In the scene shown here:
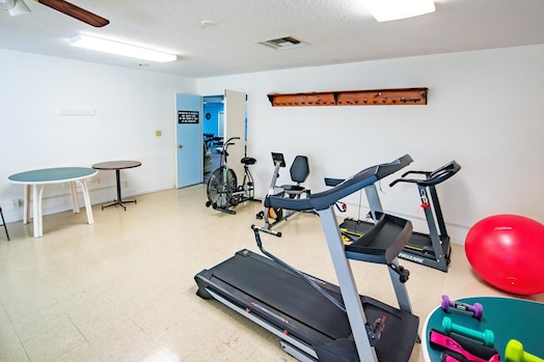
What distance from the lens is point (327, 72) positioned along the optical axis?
14.8 feet

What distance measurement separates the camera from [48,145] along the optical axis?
13.7 feet

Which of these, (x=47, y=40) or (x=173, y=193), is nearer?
(x=47, y=40)

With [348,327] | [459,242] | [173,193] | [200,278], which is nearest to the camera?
[348,327]

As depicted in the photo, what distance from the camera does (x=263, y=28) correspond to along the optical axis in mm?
2655

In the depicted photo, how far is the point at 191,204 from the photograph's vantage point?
203 inches

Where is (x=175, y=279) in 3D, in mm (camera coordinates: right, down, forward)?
(-968, 980, 2818)

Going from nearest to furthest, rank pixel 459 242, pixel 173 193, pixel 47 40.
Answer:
pixel 47 40 → pixel 459 242 → pixel 173 193

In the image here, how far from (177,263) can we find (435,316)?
8.17 feet

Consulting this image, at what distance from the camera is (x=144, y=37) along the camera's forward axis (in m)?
2.99

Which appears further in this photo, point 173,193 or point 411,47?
point 173,193

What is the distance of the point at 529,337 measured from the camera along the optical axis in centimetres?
128

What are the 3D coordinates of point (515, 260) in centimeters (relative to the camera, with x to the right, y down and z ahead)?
(211, 69, 267)

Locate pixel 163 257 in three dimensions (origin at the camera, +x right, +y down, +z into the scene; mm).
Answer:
(-1255, 877, 3218)

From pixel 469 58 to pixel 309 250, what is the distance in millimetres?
2994

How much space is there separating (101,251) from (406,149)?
4.15 meters

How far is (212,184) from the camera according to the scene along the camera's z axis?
4.68 meters

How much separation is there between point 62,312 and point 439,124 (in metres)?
4.53

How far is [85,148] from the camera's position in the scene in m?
4.61

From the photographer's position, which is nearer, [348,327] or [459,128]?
[348,327]

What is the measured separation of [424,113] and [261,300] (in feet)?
10.4

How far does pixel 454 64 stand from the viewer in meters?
3.60

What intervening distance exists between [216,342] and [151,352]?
453 millimetres
